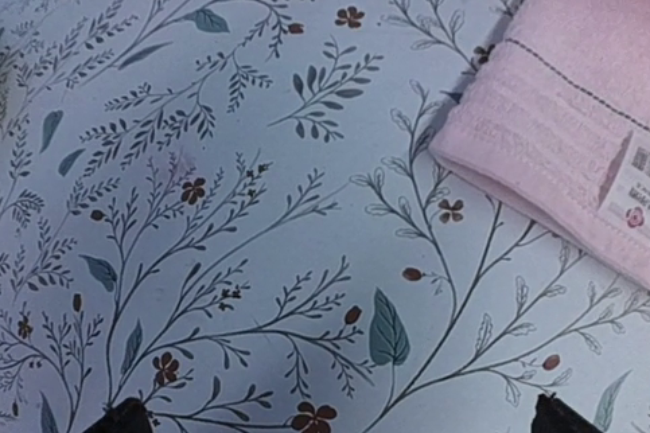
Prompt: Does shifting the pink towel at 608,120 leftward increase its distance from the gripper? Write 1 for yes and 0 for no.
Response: 0

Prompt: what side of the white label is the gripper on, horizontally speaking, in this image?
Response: Left

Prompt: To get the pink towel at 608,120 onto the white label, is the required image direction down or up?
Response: Down

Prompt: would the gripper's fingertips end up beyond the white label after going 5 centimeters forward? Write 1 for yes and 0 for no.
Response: 0

